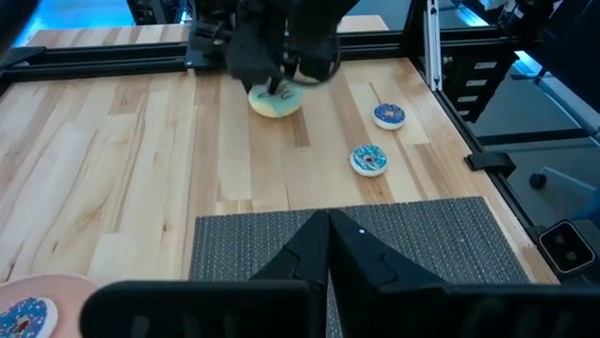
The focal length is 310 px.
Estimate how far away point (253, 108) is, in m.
0.471
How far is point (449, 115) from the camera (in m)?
0.489
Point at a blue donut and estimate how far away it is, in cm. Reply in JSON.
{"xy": [23, 318], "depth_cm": 26.8}
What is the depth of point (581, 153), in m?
1.617
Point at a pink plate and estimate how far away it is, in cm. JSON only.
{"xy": [67, 289], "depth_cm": 28.7}
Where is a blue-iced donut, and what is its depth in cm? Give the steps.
Location: (367, 159)
Endpoints: (351, 160), (386, 160)
Size in the image = 386 - 351 = 35 px
Real size: about 4.6 cm
Distance from the camera = focal length * real size / size in the image = 310 * 4.6 / 35 = 40.7 cm
